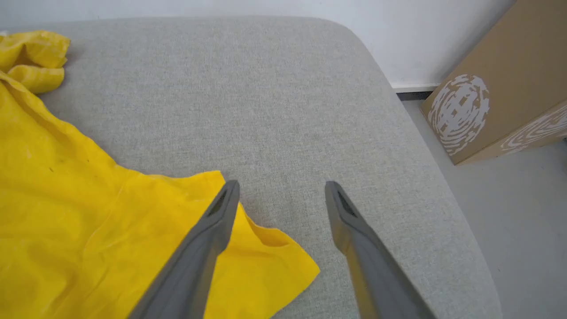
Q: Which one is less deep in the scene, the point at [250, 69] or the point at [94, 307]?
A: the point at [94, 307]
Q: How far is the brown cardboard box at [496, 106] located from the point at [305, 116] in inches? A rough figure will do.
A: approximately 23 in
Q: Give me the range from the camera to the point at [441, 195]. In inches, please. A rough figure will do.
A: approximately 9 in
